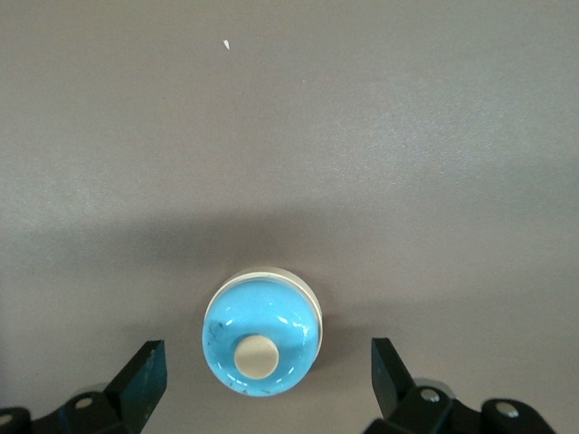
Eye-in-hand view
Depth aside, aligning with the round glossy blue bell needs a move of zero centimetres to the left and one centimetre up.
